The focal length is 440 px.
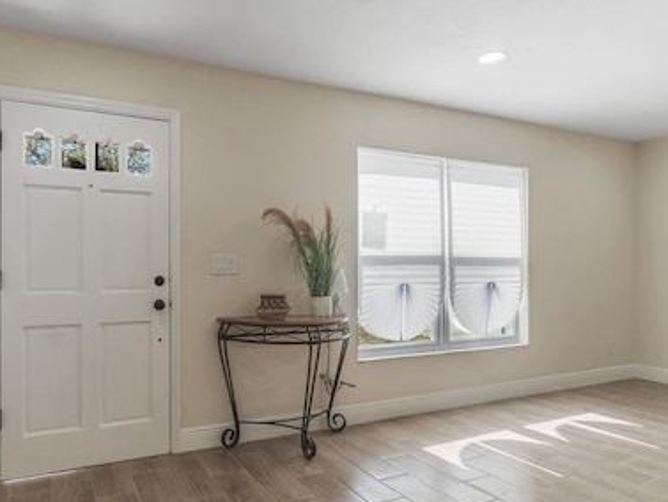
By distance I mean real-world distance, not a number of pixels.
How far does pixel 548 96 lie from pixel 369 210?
1657mm

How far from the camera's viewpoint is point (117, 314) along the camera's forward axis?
2.38 metres

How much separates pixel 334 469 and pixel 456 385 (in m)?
1.72

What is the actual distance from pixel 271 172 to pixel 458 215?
1.85 metres

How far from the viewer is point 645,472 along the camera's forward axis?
9.25 feet

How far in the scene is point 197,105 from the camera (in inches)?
109

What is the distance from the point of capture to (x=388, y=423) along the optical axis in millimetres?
3393

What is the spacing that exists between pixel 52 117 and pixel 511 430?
370 centimetres

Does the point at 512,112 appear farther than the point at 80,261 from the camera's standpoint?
Yes

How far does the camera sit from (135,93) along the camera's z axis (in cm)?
255

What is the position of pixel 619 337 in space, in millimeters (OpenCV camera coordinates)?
(2893, 954, 5267)

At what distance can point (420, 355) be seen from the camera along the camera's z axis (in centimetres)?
372

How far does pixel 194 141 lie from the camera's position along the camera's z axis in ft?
8.98

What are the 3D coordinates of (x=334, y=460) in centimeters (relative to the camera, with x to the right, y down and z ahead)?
(-2, 129, 264)

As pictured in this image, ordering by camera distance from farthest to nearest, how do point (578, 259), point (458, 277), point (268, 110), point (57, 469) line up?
point (578, 259) > point (458, 277) > point (268, 110) > point (57, 469)

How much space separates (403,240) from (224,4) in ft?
7.31

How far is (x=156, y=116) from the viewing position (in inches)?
103

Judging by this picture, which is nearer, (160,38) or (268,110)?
(160,38)

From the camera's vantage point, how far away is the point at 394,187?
148 inches

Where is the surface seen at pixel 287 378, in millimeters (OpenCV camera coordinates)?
(-351, 911, 3024)

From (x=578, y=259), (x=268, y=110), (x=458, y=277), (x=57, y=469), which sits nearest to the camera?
(x=57, y=469)

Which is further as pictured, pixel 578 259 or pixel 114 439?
pixel 578 259

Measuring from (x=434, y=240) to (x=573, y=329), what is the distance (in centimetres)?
192
